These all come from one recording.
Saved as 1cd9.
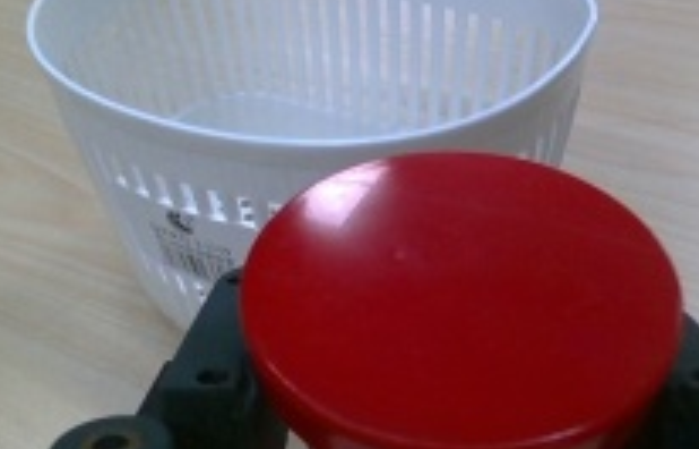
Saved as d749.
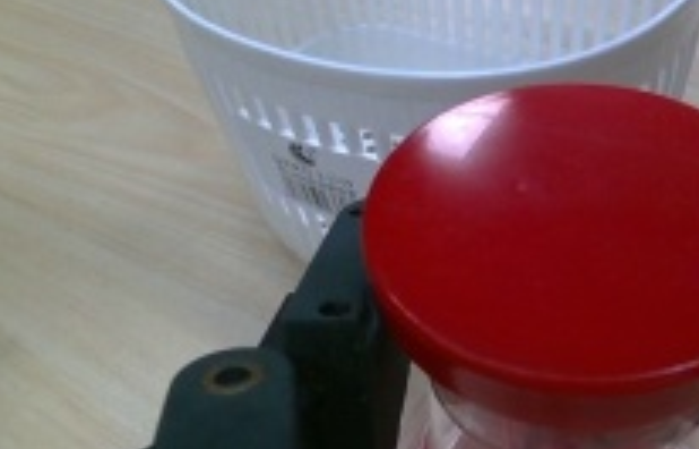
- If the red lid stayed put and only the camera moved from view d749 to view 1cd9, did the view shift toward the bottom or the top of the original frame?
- the top
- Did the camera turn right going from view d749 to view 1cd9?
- yes
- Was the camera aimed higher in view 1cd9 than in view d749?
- yes
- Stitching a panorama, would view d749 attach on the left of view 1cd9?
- yes
